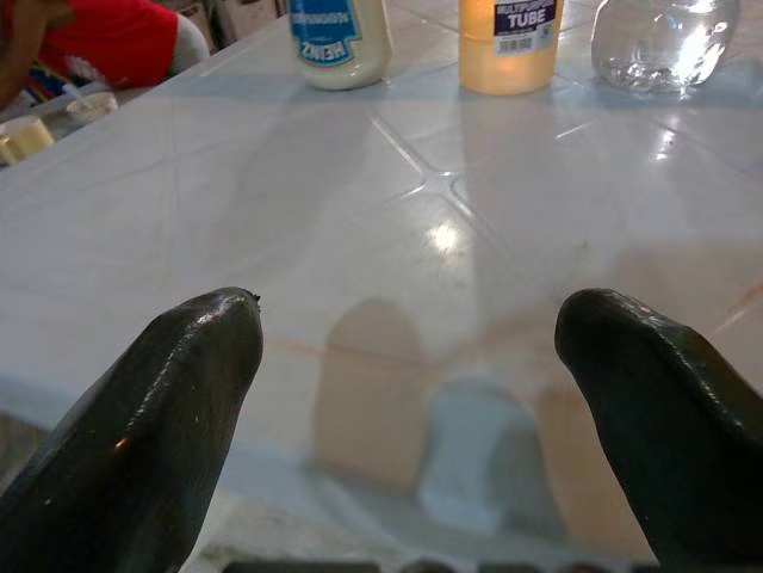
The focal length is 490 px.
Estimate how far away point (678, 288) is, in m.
0.142
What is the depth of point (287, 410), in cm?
12.7
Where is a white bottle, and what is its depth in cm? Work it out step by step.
Position in the image: (340, 41)
Edge pixels: (295, 45), (390, 45)
Size in pixels = 390 - 295 = 95 px
Physical size ≈ 5.6 cm
Depth = focal length × physical size / size in pixels = 490 × 5.6 / 95 = 28.9 cm
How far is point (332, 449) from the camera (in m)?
0.118
